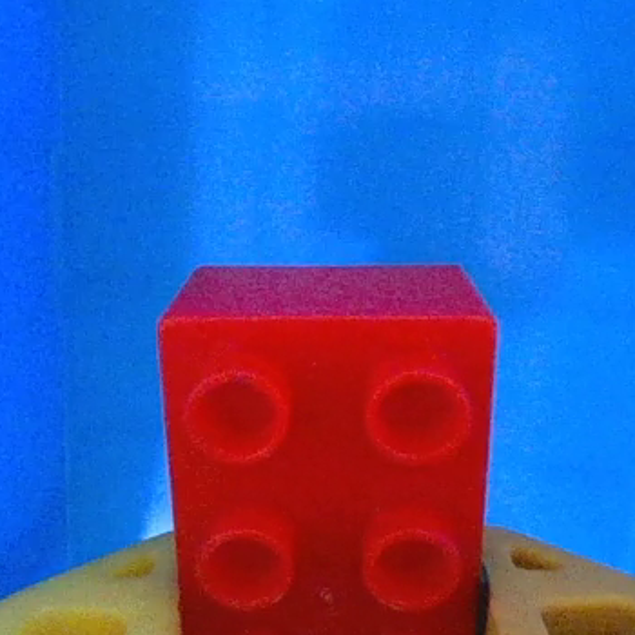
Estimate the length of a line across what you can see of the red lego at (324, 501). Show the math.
Real size ≈ 3.0 cm
Endpoints: (175, 501), (483, 501)
Apparent size = 483 − 175 = 308 px
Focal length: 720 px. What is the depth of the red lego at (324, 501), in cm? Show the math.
Distance = focal length × real size / apparent size = 720 × 3.0 / 308 = 7.0 cm
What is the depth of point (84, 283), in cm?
15.0
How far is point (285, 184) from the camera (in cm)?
14.2
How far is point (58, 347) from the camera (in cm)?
15.0
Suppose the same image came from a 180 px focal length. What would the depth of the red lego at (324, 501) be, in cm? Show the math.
Distance = focal length × real size / apparent size = 180 × 3.0 / 308 = 1.8 cm
